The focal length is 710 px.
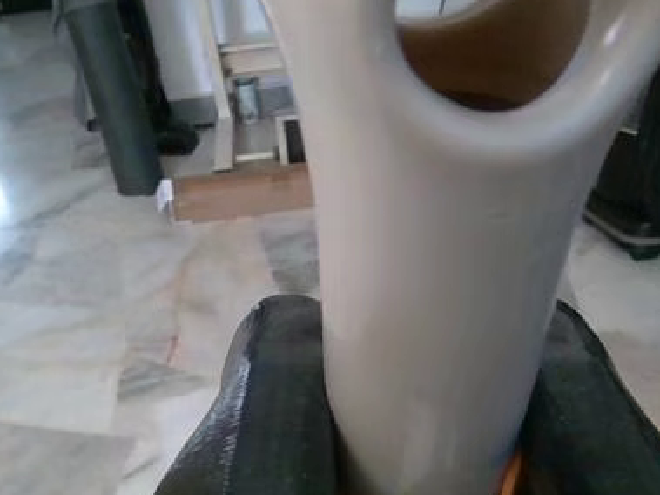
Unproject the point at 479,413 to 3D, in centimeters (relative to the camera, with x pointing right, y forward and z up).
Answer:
(1.3, 6.2, -1.5)

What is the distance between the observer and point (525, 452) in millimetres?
71

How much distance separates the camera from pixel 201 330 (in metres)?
1.316

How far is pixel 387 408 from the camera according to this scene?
6.2 centimetres

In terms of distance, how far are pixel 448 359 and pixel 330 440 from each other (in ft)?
0.053

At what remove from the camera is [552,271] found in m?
0.059

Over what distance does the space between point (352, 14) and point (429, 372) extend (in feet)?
0.098

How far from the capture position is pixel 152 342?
1.301 m

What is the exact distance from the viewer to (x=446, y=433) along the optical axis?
0.063 metres

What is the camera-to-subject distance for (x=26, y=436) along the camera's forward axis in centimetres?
113.5

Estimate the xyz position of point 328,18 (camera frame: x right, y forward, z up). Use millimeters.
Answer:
(0, 58, 18)

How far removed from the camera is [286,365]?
0.073 meters

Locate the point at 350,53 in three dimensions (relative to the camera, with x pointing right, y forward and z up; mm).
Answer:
(2, 59, 16)

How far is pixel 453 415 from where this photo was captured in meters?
0.061
